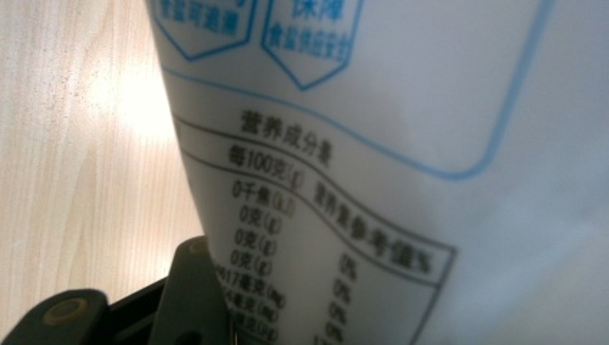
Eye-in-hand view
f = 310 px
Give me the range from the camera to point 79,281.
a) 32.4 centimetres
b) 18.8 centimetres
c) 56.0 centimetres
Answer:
b)
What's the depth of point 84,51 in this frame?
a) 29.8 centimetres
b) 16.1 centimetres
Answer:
b)
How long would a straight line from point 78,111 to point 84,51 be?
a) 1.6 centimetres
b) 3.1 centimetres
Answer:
b)
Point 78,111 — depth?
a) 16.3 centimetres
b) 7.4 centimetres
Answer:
a)
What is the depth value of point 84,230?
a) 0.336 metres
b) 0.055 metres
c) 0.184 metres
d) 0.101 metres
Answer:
c)
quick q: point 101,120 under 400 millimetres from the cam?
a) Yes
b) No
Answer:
a)
